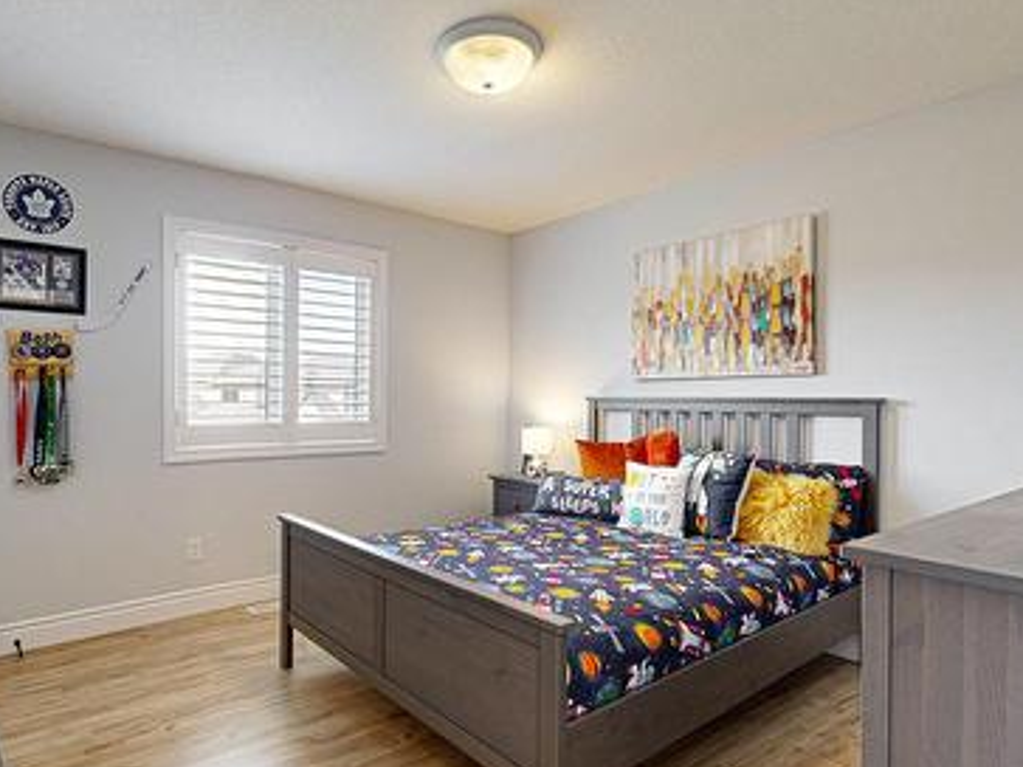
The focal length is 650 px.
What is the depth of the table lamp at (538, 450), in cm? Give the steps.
Edge pixels: (536, 424), (536, 477)
Real size ≈ 35.8 cm
Apparent size = 477 - 424 = 53 px
Depth = focal length * real size / apparent size = 650 * 35.8 / 53 = 439.1 cm
